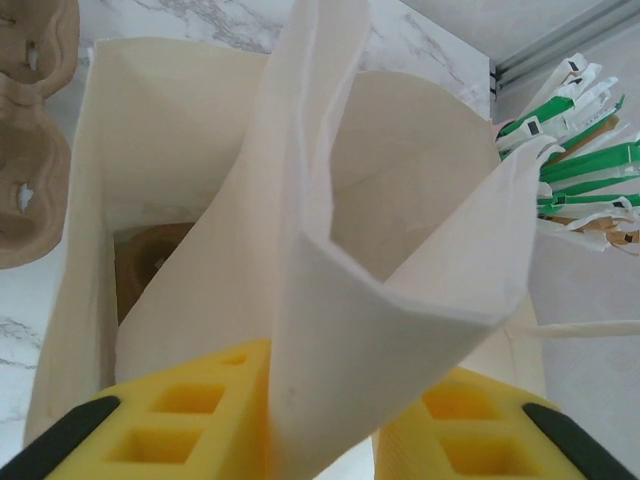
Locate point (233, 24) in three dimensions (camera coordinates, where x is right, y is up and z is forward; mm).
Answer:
(-85, 213, 386)

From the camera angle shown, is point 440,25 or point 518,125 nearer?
point 518,125

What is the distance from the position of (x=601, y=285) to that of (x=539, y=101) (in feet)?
0.97

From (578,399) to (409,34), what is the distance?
50.9 cm

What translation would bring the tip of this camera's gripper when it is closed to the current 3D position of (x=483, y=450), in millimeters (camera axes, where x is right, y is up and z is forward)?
(23, -2, -38)

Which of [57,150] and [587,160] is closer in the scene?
[57,150]

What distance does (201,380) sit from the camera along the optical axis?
0.07 m

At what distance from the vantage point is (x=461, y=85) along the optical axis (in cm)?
55.9

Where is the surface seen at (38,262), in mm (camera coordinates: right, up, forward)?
(-200, -17, 277)

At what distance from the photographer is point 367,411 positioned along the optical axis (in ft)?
0.19

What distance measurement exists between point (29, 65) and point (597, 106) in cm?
43.8

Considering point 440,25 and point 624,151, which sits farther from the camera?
point 440,25

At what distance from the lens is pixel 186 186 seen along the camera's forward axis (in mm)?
241

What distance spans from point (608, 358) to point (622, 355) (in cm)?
1.5

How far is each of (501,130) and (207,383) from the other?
32.0 cm

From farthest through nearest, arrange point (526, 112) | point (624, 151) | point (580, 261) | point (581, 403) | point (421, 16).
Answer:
point (421, 16) > point (580, 261) > point (581, 403) > point (526, 112) > point (624, 151)

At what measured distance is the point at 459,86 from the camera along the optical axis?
0.56 m

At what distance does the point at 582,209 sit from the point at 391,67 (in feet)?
1.00

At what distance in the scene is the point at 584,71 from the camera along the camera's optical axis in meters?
0.29

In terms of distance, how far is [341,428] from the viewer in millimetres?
61

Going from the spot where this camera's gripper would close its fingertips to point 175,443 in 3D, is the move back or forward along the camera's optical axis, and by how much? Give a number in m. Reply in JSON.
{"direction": "back", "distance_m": 0.038}

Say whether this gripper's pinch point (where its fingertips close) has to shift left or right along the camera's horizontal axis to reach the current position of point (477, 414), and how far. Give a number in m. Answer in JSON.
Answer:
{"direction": "right", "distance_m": 0.026}

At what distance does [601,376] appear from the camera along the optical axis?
456 mm

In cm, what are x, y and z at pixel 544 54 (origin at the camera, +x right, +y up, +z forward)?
(34.4, 28.0, 58.9)

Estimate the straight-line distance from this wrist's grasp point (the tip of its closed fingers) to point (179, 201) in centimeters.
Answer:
19.2

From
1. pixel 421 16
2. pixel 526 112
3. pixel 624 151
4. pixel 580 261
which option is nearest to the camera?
pixel 624 151

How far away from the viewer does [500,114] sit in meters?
0.66
